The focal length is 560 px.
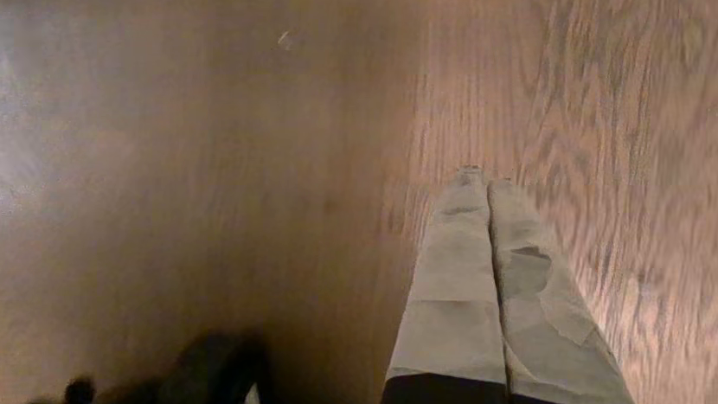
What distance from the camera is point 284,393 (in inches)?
25.89

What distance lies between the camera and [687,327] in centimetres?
46.1

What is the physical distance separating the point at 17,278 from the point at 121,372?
0.547ft

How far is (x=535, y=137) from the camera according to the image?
0.449 meters

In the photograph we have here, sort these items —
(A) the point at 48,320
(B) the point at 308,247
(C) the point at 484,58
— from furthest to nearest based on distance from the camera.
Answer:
(A) the point at 48,320
(B) the point at 308,247
(C) the point at 484,58

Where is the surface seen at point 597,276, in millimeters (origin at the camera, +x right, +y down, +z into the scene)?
(212, 66, 473)

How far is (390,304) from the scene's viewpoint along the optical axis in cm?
56.1

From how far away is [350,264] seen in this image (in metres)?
0.559

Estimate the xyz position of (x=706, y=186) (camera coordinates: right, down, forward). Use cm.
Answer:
(27.7, -1.3, 41.4)

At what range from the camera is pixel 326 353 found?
0.613m

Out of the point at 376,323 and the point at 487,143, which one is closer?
the point at 487,143

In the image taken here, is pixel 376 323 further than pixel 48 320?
No

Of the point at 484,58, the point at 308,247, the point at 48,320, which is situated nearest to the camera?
the point at 484,58

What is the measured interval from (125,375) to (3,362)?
19.7cm

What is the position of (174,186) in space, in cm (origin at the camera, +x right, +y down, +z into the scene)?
(-18.4, -1.5, 59.6)

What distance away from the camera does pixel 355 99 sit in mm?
492

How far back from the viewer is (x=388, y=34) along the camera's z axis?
0.460 meters

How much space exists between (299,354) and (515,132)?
1.129ft

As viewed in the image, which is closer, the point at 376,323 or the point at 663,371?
the point at 663,371

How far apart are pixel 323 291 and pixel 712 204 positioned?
0.372 m

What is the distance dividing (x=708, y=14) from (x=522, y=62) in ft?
0.445

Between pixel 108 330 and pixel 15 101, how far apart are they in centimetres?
27.8

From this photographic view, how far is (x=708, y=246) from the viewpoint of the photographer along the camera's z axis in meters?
0.430
